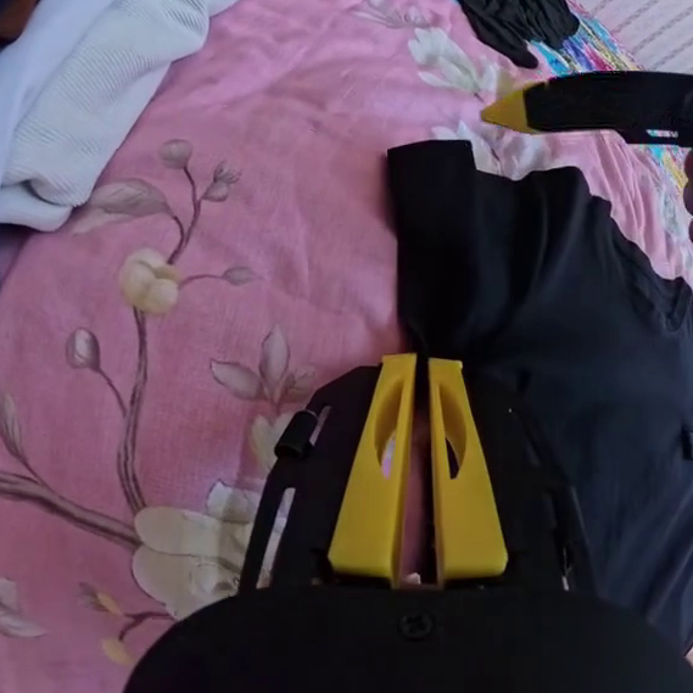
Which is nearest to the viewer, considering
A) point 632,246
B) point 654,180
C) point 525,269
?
point 525,269

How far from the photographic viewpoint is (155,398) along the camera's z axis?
134 mm

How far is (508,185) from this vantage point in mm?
243

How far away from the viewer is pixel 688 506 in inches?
8.39

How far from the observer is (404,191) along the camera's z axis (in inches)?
7.72

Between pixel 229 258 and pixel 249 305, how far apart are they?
1.00 inches

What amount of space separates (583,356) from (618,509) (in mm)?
129

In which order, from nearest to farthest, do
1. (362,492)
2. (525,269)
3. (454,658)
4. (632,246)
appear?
1. (454,658)
2. (362,492)
3. (525,269)
4. (632,246)

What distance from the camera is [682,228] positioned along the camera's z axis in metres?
0.366

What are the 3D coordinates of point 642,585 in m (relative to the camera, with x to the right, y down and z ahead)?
(0.253, 0.222, 0.182)

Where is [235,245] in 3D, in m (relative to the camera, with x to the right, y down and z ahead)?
(-0.056, -0.049, 0.163)

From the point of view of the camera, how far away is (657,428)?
0.732ft

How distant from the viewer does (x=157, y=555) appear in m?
0.120

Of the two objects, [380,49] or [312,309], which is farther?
[380,49]

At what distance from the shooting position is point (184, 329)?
0.145 m

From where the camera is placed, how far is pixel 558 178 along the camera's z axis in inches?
9.28

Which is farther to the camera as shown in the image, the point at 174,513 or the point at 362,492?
the point at 174,513

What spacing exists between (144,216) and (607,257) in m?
0.364

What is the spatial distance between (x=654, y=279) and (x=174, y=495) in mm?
479

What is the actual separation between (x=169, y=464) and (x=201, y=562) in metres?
0.043

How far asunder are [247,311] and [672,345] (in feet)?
1.389

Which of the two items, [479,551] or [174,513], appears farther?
[174,513]

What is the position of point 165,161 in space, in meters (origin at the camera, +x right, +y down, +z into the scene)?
(-0.104, -0.098, 0.163)
